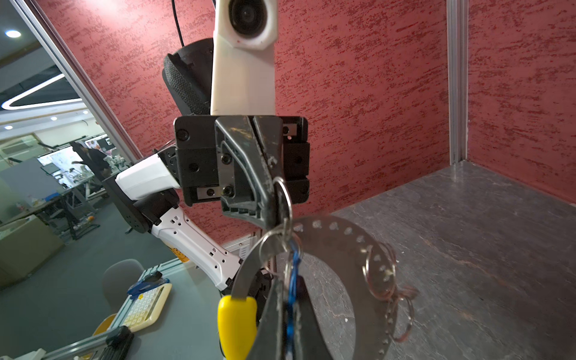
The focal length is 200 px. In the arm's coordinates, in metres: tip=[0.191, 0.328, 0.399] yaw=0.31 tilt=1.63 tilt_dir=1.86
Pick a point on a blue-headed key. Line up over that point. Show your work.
Blue-headed key: pixel (292, 280)
Going straight down, the gripper lands at: (282, 290)
Error right in the image: about 0.008 m
Error up in the image: about -0.006 m (as if seen from straight overhead; perspective puts the point's pixel above the landing spot)
Image right, in the arm's axes = (cos(yaw), sin(yaw)) = (cos(0.31), sin(0.31)) = (0.952, 0.305)
Image up, in the arm's axes = (-sin(yaw), cos(yaw)) = (-0.305, 0.952)
Move = error right * image right + error up * image up = 0.008 * (0.952, 0.305) + (-0.006) * (-0.305, 0.952) = (0.009, -0.003) m
Goal = tip + move = (0.191, 0.328) + (0.009, -0.003) = (0.200, 0.325) m
Distance to move = sqrt(0.009^2 + (-0.003)^2) = 0.009 m
Lined up already (within 0.02 m)? 0.009 < 0.02, so yes
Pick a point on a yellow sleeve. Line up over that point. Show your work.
Yellow sleeve: pixel (237, 324)
Going straight down, the gripper lands at: (282, 290)
Error right in the image: about -0.021 m
Error up in the image: about -0.009 m
Image right, in the arm's axes = (cos(yaw), sin(yaw)) = (cos(0.31), sin(0.31)) = (0.952, 0.305)
Image up, in the arm's axes = (-sin(yaw), cos(yaw)) = (-0.305, 0.952)
Move = error right * image right + error up * image up = -0.021 * (0.952, 0.305) + (-0.009) * (-0.305, 0.952) = (-0.017, -0.015) m
Goal = tip + move = (0.191, 0.328) + (-0.017, -0.015) = (0.174, 0.313) m
Distance to move = sqrt((-0.017)^2 + (-0.015)^2) = 0.023 m
Lined up already (within 0.02 m)? 0.023 >= 0.02, so no
